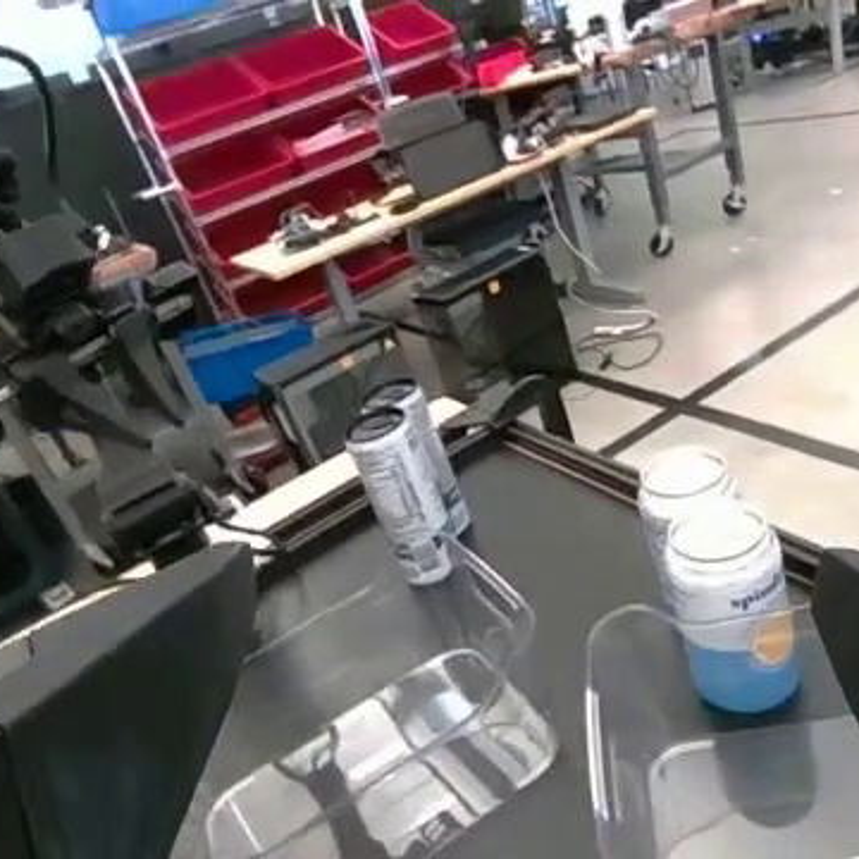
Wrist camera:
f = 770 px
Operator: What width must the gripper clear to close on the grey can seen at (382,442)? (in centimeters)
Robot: about 5.6 centimeters
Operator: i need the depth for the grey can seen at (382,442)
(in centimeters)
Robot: about 62.1 centimeters
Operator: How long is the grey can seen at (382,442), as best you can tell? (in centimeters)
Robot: about 16.4 centimeters
